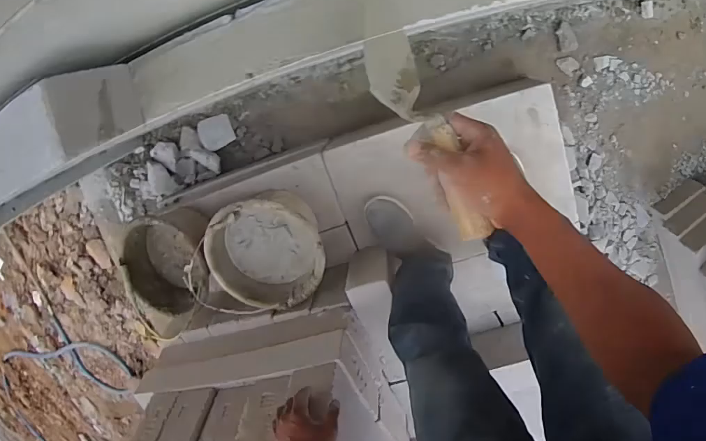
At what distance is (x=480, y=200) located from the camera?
1.245ft

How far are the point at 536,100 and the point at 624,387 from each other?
2.626 feet

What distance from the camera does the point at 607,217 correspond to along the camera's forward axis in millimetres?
1208

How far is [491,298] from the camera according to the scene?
115.3 centimetres

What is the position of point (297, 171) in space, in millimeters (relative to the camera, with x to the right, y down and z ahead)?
(-143, -121, 1093)

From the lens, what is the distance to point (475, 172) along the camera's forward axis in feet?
1.242

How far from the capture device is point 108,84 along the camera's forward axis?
0.556 meters

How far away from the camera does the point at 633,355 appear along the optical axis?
0.325 meters

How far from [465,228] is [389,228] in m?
0.678

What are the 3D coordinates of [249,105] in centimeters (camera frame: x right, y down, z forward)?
(-30.9, -32.2, 119.4)

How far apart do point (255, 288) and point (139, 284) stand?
0.327m

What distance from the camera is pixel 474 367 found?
2.285 feet

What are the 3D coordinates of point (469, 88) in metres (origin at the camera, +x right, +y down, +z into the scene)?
(0.329, -0.377, 1.154)

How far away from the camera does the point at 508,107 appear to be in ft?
3.217

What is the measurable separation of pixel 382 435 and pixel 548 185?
0.728 metres

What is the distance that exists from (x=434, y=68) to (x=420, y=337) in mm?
744

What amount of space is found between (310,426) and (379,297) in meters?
0.390

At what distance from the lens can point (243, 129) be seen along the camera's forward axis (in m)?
1.244
